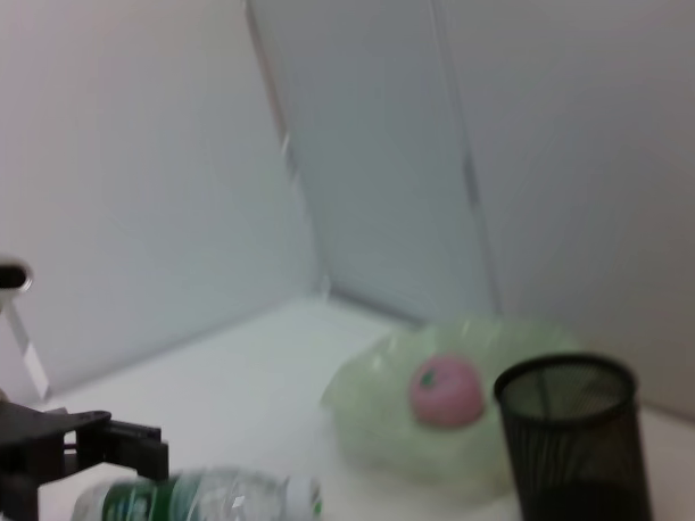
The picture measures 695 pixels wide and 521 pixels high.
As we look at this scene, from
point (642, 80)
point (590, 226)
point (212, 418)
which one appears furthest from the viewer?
point (212, 418)

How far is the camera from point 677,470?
481 mm

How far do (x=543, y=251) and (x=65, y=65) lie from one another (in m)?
0.59

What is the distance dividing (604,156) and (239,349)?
55.1cm

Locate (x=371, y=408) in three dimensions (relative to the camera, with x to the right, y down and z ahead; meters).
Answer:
(0.021, 0.131, 0.609)

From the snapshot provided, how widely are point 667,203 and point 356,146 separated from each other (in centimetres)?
40.2

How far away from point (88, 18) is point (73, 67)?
60 mm

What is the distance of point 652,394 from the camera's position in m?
0.54

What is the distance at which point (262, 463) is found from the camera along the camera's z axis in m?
0.61

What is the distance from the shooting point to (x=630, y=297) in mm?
527

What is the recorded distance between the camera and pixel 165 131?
88.9 cm

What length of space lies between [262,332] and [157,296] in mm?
147

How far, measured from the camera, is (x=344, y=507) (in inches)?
20.69

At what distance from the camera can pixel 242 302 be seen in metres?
0.99

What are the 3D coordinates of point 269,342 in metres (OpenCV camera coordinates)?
(-0.102, 0.108, 0.899)

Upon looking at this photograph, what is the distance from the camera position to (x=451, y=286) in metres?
0.73

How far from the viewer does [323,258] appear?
1.01 m

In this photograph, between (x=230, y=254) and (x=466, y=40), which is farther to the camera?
(x=230, y=254)

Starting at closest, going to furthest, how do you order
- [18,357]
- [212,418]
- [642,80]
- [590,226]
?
[642,80], [590,226], [212,418], [18,357]

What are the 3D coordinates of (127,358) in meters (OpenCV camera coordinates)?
(-0.291, 0.131, 0.924)

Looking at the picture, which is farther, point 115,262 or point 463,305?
point 115,262

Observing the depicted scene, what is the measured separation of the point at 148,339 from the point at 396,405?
44.0 cm

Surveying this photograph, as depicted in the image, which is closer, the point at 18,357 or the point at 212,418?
the point at 212,418
